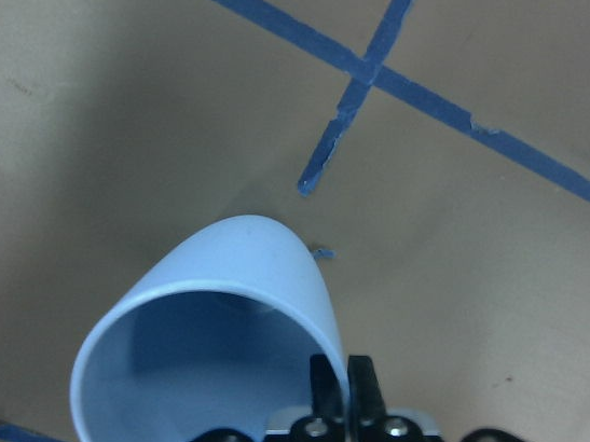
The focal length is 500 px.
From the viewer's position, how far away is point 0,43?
8.02 inches

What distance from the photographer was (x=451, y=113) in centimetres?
22.8

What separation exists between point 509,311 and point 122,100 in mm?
217

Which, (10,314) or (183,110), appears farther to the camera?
(10,314)

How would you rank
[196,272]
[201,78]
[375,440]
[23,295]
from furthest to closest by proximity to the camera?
[23,295], [201,78], [196,272], [375,440]

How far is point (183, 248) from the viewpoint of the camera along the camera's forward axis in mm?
186

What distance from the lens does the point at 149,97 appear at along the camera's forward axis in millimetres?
215

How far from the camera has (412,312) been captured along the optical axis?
0.257 meters

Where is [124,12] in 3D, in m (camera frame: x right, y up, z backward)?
(-0.070, 0.086, -0.204)

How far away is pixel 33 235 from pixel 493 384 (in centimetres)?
24.7

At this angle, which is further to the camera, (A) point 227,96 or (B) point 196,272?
(A) point 227,96

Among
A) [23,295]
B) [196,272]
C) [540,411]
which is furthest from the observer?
[540,411]

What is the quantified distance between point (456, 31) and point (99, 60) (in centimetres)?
15.5

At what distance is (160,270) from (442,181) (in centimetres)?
14.3

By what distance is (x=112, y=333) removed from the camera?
0.531 feet

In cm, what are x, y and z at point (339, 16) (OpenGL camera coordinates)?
(1.9, 8.8, -21.1)

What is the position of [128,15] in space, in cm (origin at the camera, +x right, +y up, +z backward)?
(-6.9, 8.5, -20.5)

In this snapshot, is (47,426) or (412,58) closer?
(412,58)

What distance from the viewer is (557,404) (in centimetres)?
28.3

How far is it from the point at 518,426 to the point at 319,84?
0.222m

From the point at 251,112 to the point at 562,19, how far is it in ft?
0.479

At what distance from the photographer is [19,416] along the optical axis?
255mm

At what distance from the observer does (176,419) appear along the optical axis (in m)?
0.177
